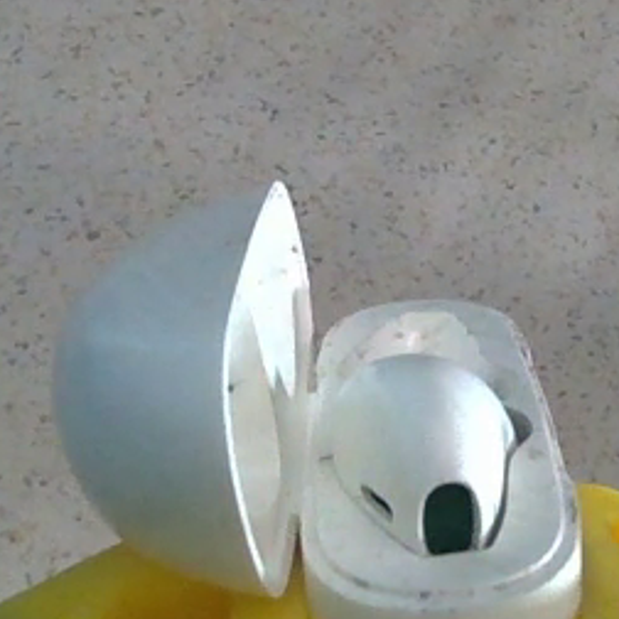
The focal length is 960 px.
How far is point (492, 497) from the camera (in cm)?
6.5
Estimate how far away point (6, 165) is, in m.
0.318
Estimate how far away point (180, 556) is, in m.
0.064
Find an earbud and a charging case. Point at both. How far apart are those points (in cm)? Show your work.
Earbud: at (421, 433), depth ≈ 6.6 cm
Charging case: at (207, 428), depth ≈ 5.9 cm
Difference in the image plane ≈ 1.3 cm
Depth difference = 6.6 - 5.9 = 0.7 cm
Distance = sqrt(difference in the image plane^2 + depth difference^2) = sqrt(1.3^2 + 0.7^2) = 1.5 cm
